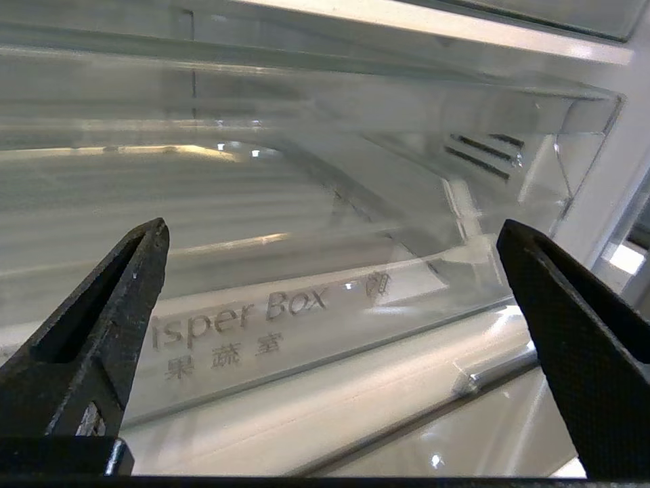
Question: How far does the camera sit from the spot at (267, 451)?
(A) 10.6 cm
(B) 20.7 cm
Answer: (B)

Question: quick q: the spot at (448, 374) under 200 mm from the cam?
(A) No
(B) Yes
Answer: (A)

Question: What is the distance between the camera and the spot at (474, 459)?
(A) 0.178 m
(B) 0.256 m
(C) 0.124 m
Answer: (B)

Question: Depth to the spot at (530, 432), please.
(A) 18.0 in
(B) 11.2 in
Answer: (B)

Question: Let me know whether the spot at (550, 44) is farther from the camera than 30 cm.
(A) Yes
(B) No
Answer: (B)

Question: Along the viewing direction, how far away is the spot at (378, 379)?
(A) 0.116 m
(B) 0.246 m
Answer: (B)

